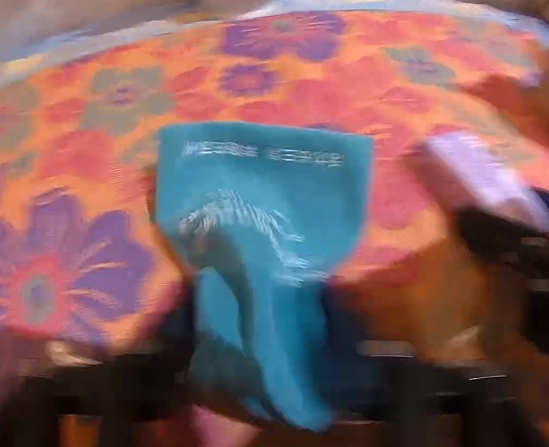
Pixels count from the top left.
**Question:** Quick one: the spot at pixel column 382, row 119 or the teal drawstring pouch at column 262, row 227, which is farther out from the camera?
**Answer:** When the teal drawstring pouch at column 262, row 227 and the spot at pixel column 382, row 119 are compared by camera distance, the farther is the spot at pixel column 382, row 119.

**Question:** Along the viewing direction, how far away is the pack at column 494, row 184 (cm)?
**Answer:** The pack at column 494, row 184 sits 13.3 centimeters from the camera.

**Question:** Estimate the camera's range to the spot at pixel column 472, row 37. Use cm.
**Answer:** The spot at pixel column 472, row 37 sits 26.3 centimeters from the camera.

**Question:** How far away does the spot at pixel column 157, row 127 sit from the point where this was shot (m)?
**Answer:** The z-distance from the camera to the spot at pixel column 157, row 127 is 0.177 meters.

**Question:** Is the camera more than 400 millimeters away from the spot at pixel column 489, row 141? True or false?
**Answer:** false

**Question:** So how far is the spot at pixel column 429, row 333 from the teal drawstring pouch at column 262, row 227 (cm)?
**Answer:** Between the spot at pixel column 429, row 333 and the teal drawstring pouch at column 262, row 227, the distance is 8.0 centimeters.

